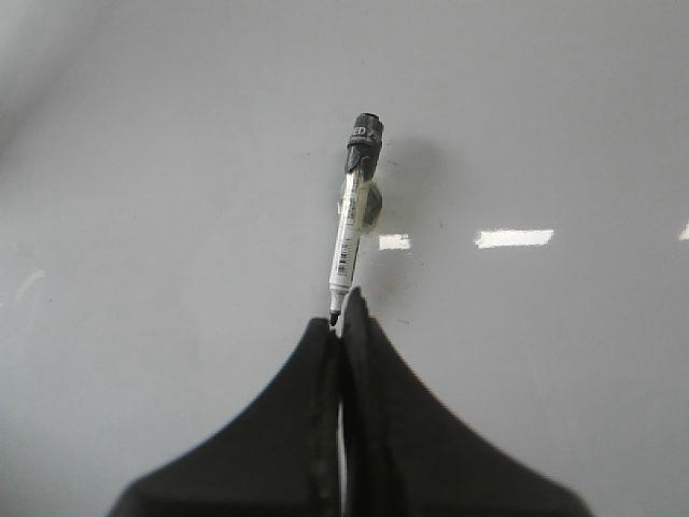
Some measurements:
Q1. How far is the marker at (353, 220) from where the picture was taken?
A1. Approx. 291 mm.

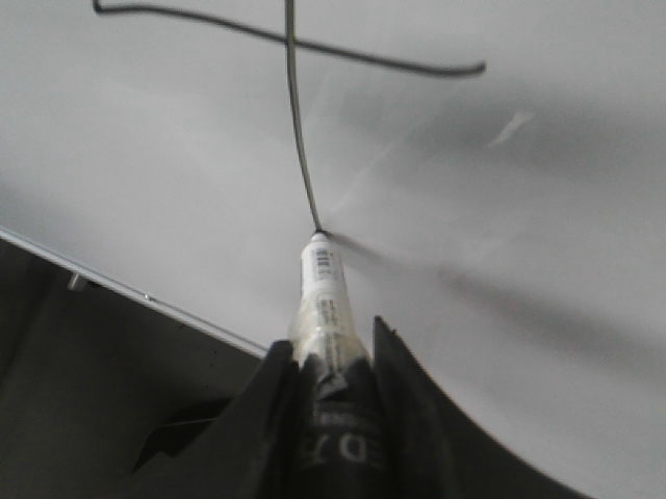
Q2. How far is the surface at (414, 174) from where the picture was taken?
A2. Approx. 165 mm.

